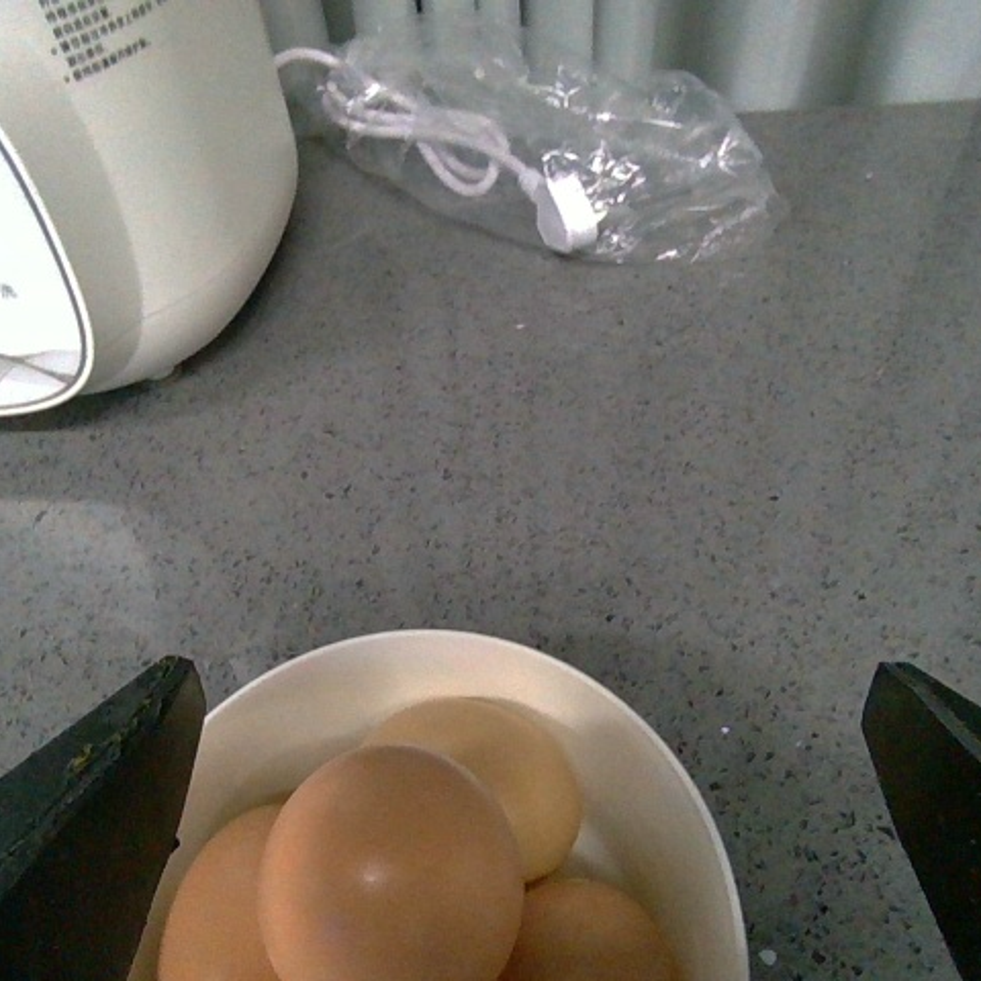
[INFO] required lateral move for the white bowl at pixel (650,838): Right
[INFO] fingertips to the smooth orange-brown egg at pixel (211,930): 90 mm
[INFO] jaw tips to the white bowl at pixel (650,838) forward along the tool axis: 29 mm
